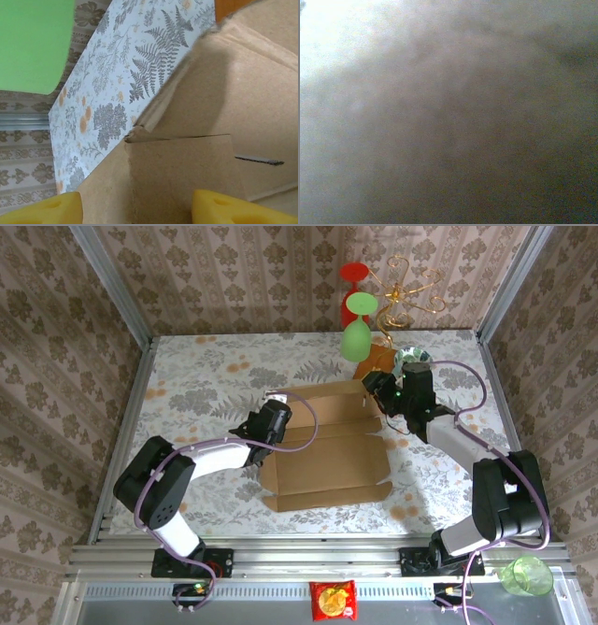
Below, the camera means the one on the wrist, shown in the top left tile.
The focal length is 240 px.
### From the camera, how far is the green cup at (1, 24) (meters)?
0.097 m

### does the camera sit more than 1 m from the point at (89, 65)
no

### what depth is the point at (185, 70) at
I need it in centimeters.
8.5 cm

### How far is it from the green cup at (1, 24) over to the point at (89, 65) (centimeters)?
43.3 cm

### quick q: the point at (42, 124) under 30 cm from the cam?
no

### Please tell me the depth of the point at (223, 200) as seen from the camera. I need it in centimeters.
8.2 cm

